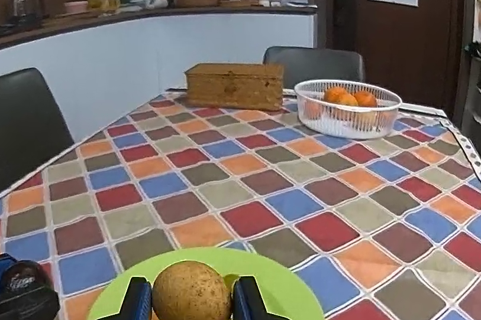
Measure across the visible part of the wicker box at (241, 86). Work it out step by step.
Actual span ≈ 24.7 cm
Edge pixels: (187, 84), (282, 88)
Span in the image = √((282 − 187)² + (88 − 84)²) = 95 px
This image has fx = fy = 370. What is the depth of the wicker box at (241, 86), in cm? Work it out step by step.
Distance from the camera = focal length × actual span ÷ span in the image = 370 × 24.7 ÷ 95 = 96.2 cm
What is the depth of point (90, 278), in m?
0.397
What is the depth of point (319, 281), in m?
0.369
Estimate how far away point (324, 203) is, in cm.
50.1
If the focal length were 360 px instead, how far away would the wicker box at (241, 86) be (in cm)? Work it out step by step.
Distance from the camera = focal length × actual span ÷ span in the image = 360 × 24.7 ÷ 95 = 93.6 cm
